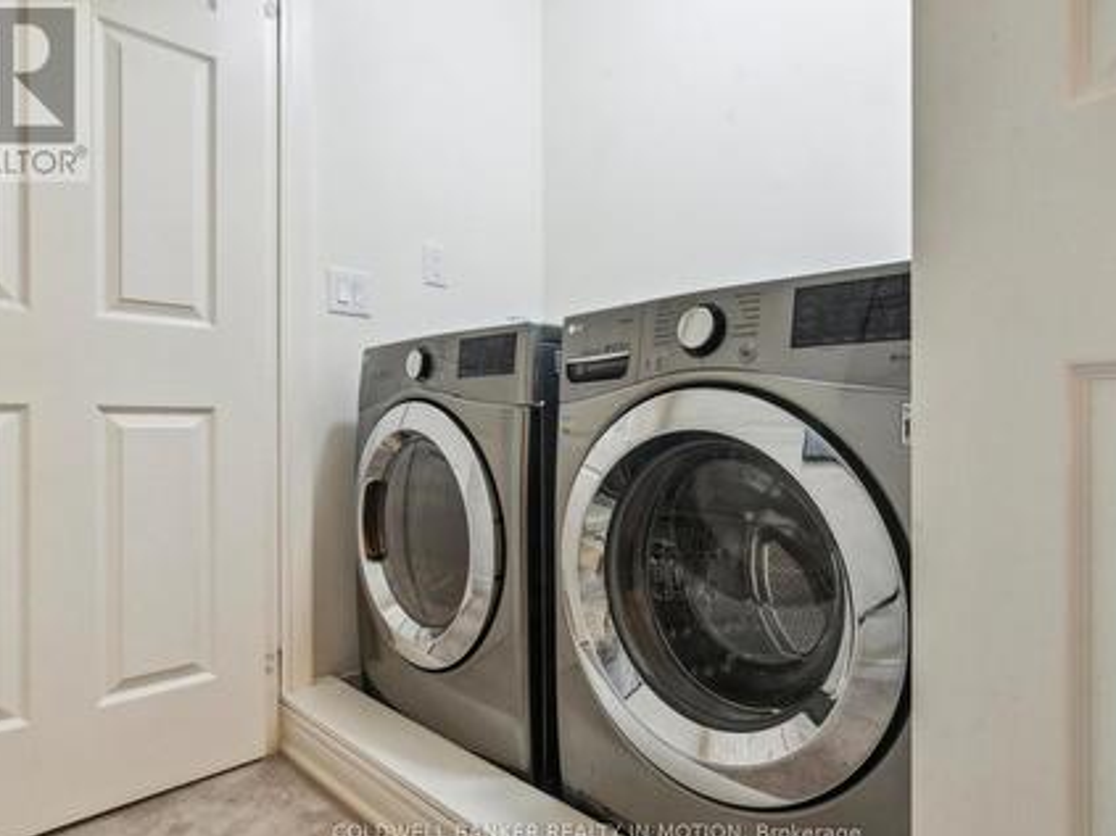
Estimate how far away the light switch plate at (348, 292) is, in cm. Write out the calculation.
Edge pixels: (349, 268), (349, 316)
True size ≈ 12.0 cm
Apparent size = 316 − 268 = 48 px
Focal length ≈ 650 px
Depth = focal length × true size ÷ apparent size = 650 × 12.0 ÷ 48 = 162.5 cm
